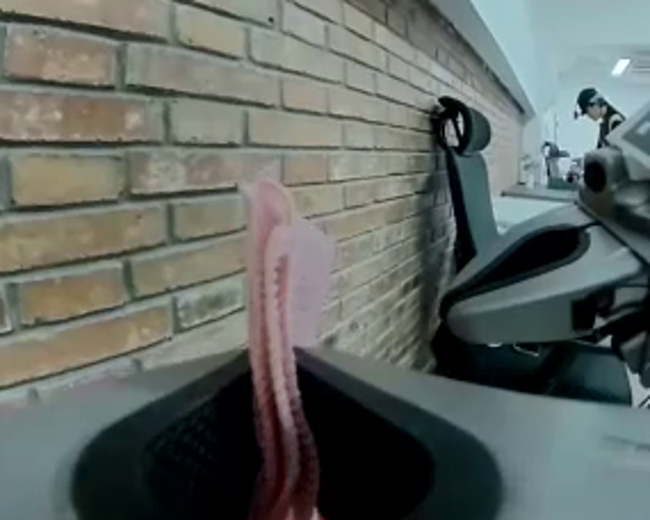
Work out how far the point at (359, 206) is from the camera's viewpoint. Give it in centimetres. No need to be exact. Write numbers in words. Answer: Seventy-one centimetres
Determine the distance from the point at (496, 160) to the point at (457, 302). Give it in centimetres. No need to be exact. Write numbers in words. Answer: Two hundred eight centimetres
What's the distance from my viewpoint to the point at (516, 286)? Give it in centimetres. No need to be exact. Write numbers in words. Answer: Eighteen centimetres
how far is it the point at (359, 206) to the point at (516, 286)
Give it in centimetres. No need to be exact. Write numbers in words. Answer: Fifty-five centimetres
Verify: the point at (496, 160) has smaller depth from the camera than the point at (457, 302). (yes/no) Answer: No
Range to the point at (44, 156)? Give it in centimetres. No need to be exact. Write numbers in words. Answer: Twenty-four centimetres
